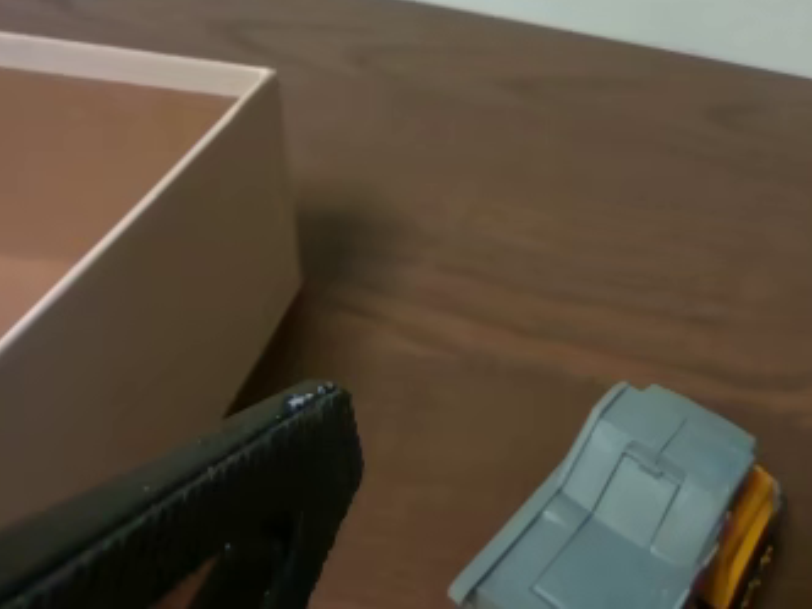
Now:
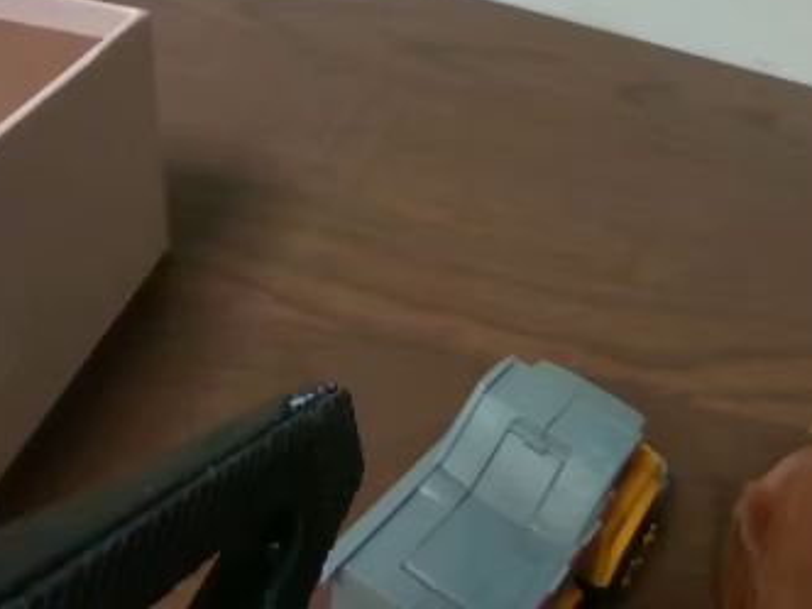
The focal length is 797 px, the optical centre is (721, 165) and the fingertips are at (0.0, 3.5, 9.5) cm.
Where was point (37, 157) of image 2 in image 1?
[190, 210]
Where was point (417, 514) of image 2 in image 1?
[542, 538]
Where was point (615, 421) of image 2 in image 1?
[726, 444]
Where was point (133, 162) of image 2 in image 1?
[265, 208]
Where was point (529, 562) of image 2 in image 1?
[651, 584]
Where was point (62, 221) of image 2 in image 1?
[212, 266]
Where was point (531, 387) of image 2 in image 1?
[644, 411]
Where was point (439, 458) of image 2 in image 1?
[559, 483]
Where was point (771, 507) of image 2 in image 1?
out of view
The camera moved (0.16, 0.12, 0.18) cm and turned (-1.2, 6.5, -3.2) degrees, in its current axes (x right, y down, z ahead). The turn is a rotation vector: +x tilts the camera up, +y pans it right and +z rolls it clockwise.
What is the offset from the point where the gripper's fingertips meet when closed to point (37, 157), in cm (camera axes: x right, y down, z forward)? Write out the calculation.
Same point in image 1: (190, 210)
Lens distortion: small, but the parallax is too slight for a reliable depth
Estimated depth ~ 21.3 cm
Right of the camera ~ -18.5 cm
Down from the camera ~ -0.2 cm
Offset = (right, down, depth) - fingertips = (-18.5, -0.2, 21.3) - (0.0, 3.5, 9.5) = (-18.5, -3.7, 11.8) cm
Is that point where the fingertips would close? no
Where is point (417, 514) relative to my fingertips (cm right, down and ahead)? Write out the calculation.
Same point in image 1: (542, 538)
Lens distortion: small
Corrected for the turn = (542, 538) rotated by (1.2, -6.5, 3.2) degrees = (425, 517)
Parallax in x = 425 - 417 = 8 px, too small to triangulate
Estimated depth ~ 18.6 cm
Right of the camera = (x - centre x) * depth / focal length = (417 - 721) * 18.6 / 797 = -7.1 cm
Down from the camera = (y - centre y) * depth / focal length = (514 - 165) * 18.6 / 797 = 8.1 cm
Offset = (right, down, depth) - fingertips = (-7.1, 8.1, 18.6) - (0.0, 3.5, 9.5) = (-7.1, 4.6, 9.1) cm
Is that point where the fingertips would close? no
